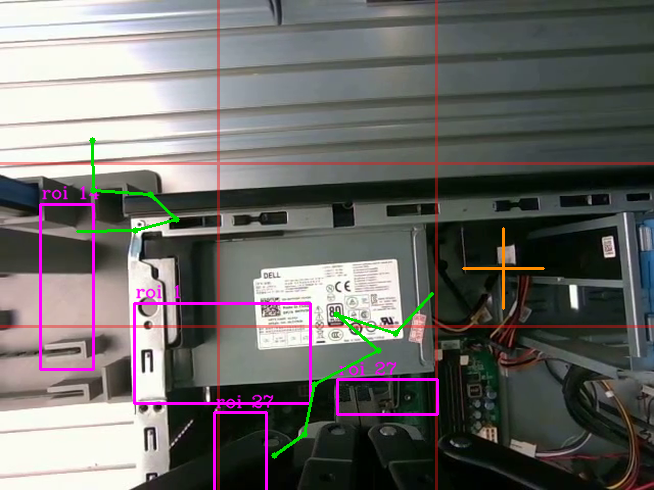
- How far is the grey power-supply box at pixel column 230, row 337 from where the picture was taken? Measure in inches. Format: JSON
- {"answer_in": 8.4}
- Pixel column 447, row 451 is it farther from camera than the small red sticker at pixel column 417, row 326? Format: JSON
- {"answer": false}
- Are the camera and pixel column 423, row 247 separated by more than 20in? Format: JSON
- {"answer": false}
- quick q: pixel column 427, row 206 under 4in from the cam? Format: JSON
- {"answer": false}
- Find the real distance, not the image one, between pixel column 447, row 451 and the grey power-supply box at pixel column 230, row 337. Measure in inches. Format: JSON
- {"answer_in": 5.5}
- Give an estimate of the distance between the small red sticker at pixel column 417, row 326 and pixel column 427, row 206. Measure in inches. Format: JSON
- {"answer_in": 2.5}
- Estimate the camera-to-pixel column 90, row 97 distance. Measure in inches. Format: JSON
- {"answer_in": 14.9}
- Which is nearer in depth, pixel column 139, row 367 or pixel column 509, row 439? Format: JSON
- {"answer": "pixel column 139, row 367"}
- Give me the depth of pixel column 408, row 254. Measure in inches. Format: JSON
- {"answer_in": 8.5}
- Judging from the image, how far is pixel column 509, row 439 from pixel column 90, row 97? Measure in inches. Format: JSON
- {"answer_in": 19.7}
